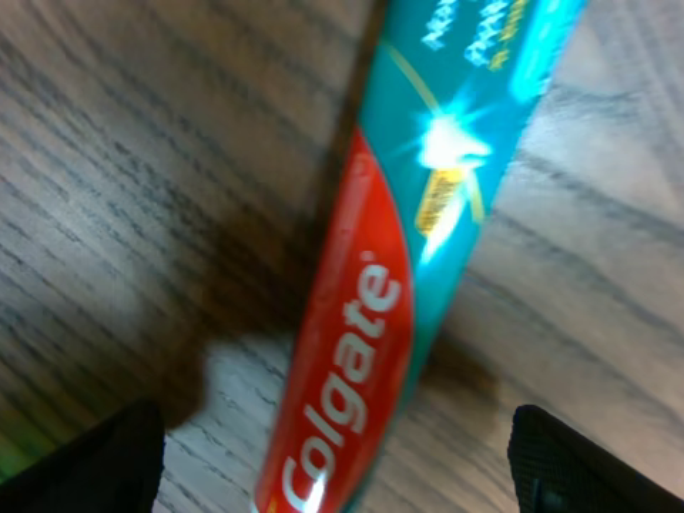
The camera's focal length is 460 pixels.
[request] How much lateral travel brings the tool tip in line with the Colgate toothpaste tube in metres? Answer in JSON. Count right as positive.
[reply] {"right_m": 0.020}
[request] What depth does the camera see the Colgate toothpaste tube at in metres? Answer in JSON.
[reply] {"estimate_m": 0.068}
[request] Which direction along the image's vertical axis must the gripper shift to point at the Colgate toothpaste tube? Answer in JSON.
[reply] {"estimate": "up"}
